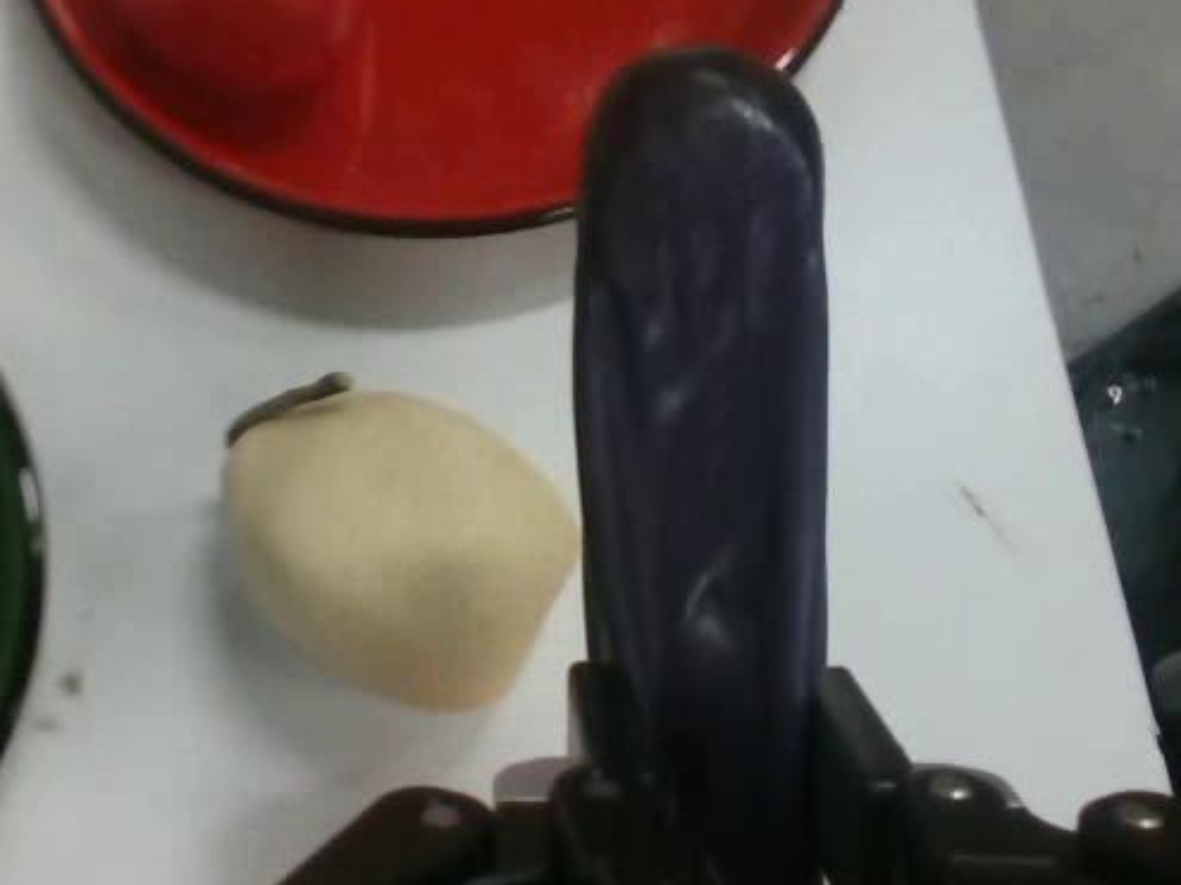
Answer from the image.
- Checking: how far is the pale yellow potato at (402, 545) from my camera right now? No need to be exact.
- 13 inches.
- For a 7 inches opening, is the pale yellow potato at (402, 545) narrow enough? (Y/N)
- Y
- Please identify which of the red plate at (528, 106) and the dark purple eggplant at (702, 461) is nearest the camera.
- Going with the dark purple eggplant.
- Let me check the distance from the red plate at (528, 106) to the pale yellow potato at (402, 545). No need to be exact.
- Roughly 6 inches.
